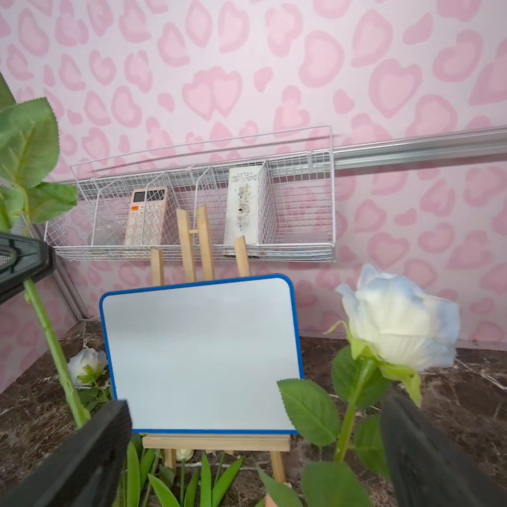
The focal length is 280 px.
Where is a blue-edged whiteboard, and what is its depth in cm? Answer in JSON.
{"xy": [201, 342], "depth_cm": 41.5}
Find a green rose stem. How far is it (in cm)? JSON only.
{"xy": [367, 366], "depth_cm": 18.3}
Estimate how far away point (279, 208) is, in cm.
57.3
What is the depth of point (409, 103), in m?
0.45
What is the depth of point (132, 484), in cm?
44.3
